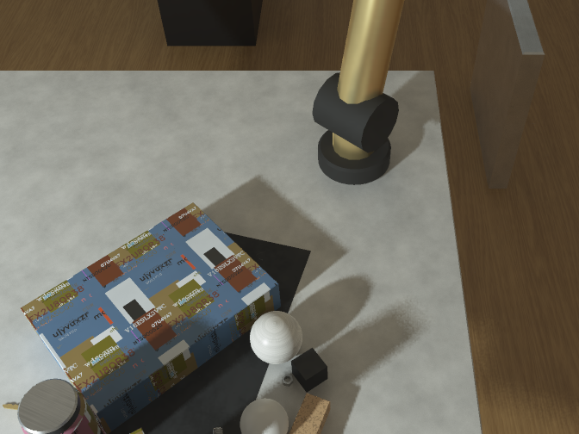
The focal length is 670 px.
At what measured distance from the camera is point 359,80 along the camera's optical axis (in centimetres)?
95.5

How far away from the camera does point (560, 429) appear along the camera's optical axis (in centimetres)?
151.3

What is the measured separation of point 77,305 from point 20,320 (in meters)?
0.12

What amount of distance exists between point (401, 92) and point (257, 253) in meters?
0.44

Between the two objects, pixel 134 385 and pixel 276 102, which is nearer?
pixel 134 385

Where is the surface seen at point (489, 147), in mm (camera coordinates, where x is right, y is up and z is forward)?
(597, 207, 1989)

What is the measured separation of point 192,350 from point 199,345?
0.035ft

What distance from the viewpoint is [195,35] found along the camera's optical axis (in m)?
2.52

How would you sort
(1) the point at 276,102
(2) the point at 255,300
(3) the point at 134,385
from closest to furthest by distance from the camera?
(3) the point at 134,385
(2) the point at 255,300
(1) the point at 276,102

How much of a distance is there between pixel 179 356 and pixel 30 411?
0.605 feet

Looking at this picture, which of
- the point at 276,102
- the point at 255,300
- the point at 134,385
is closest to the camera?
the point at 134,385

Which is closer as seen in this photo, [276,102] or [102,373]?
[102,373]

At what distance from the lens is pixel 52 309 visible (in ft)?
2.86

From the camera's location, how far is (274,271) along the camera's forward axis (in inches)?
37.90

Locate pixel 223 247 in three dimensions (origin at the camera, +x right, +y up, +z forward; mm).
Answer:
(-91, -42, 925)

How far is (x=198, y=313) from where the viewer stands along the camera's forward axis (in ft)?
2.81

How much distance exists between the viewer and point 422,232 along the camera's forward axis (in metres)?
1.00

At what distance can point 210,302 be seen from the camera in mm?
866

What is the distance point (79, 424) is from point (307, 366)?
271mm

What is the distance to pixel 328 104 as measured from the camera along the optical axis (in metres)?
1.00

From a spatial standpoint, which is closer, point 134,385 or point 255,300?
point 134,385

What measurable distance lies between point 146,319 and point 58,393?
16.8cm

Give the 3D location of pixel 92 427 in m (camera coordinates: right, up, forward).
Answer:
(-0.215, -0.230, 0.739)
